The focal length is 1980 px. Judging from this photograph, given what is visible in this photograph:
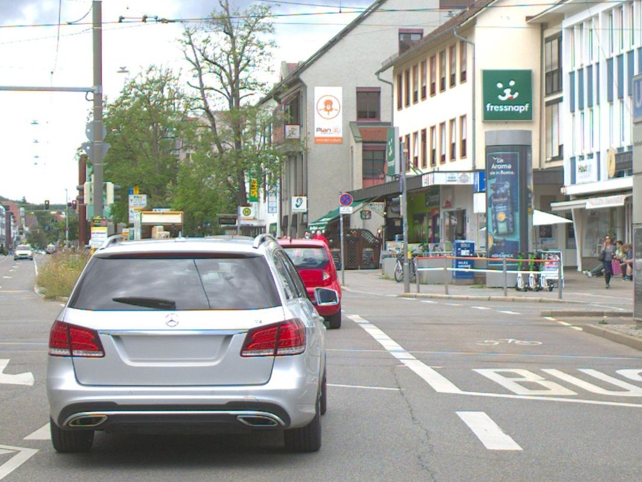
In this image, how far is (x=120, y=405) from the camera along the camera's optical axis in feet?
39.8

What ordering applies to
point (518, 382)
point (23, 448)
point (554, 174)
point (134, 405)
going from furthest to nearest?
point (554, 174) > point (518, 382) > point (23, 448) > point (134, 405)

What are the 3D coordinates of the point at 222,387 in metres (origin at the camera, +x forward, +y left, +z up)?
(12.18, 0.61, -0.89)

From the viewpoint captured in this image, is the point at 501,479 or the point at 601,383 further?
the point at 601,383

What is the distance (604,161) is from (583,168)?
2.59 m

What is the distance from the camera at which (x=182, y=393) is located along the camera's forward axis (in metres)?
12.2

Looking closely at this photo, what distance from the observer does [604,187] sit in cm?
7150

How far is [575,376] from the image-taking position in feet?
70.4

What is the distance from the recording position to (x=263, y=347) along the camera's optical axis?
469 inches

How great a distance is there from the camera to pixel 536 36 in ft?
255

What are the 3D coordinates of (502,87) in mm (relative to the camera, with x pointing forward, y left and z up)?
(77435, -7072, 5926)

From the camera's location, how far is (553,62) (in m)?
77.8

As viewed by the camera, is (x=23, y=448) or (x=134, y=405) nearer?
(x=134, y=405)

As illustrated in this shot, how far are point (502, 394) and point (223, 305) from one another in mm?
7012

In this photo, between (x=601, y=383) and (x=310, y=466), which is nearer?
(x=310, y=466)

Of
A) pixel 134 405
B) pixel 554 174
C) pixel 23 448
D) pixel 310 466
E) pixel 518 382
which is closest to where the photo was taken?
pixel 134 405

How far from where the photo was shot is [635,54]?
2682 inches

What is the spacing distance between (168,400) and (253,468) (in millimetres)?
965

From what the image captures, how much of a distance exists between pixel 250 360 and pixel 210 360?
0.89 feet

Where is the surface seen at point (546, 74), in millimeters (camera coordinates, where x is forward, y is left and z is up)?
(77594, -8812, 6449)

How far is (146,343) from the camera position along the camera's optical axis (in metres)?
12.3

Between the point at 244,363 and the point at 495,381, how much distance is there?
338 inches

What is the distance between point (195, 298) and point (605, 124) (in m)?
60.8
